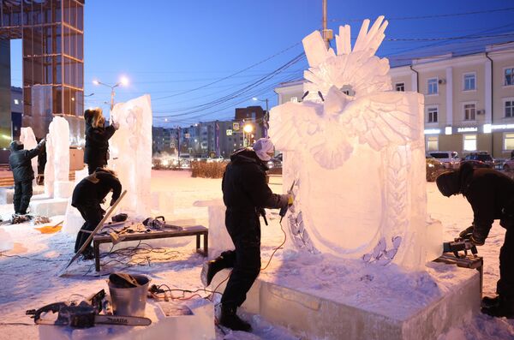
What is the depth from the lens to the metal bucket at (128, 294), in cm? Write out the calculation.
Opposite edges: (128, 273), (128, 316)
Actual size across the line of sight ≈ 29.3 cm
Apparent size = 316 − 273 = 43 px
Focal length ≈ 420 px
Depth = focal length × actual size / apparent size = 420 × 29.3 / 43 = 286.2 cm
